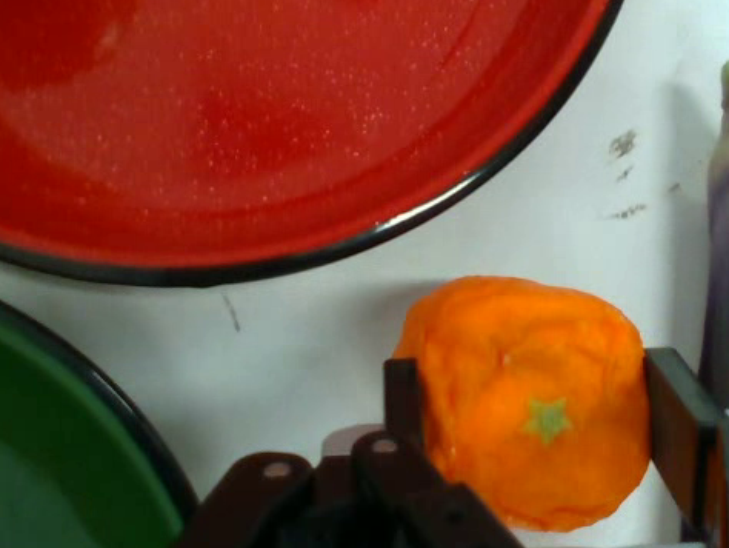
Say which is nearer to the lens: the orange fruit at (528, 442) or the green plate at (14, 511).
the orange fruit

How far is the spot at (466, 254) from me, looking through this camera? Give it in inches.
10 in

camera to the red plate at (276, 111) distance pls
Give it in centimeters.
26 cm

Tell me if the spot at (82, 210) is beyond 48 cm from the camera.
no

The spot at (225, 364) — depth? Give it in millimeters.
250 mm

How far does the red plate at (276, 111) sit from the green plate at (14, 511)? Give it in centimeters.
12 cm

